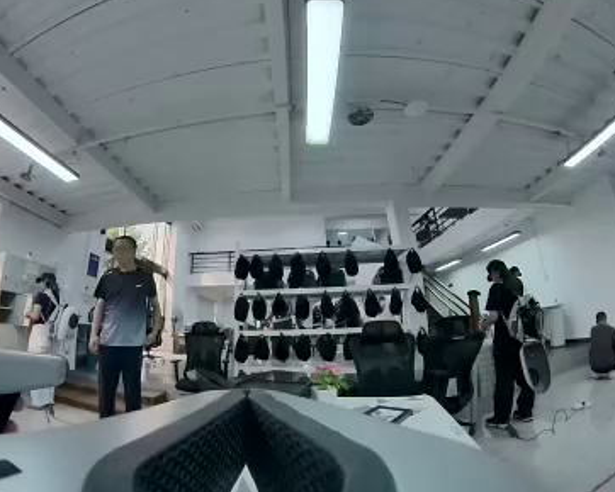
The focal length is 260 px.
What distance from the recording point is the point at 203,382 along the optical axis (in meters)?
1.80

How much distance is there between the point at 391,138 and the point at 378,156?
341mm

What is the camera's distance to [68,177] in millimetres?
1932

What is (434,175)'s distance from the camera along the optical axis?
128.92 inches

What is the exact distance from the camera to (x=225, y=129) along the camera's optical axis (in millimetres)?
2314

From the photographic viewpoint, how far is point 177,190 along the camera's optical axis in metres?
3.25

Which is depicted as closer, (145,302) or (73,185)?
(145,302)

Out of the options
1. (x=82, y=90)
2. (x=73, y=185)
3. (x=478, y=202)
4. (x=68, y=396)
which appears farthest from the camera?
(x=478, y=202)

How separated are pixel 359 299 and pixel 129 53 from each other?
9.819ft

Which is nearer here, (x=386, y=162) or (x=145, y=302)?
(x=145, y=302)

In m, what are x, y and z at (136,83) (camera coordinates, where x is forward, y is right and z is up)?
(1.585, -1.277, 1.345)

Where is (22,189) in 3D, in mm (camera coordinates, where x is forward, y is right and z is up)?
(2303, -4036, 968)

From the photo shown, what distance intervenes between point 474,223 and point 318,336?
4240 mm

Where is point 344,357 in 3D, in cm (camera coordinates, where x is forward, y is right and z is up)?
(240.1, 38.3, -106.8)

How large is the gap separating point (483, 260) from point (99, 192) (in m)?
7.37

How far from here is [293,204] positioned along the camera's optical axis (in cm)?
348.6

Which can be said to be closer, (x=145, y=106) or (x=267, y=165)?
(x=145, y=106)

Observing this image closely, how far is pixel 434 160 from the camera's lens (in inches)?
122.69

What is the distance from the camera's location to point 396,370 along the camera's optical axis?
6.085 ft

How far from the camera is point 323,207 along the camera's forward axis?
358.4 cm

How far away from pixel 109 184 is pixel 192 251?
360.8 cm

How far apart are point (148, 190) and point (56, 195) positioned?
153.9 cm

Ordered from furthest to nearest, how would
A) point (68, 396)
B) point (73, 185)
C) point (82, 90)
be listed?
point (73, 185) → point (68, 396) → point (82, 90)
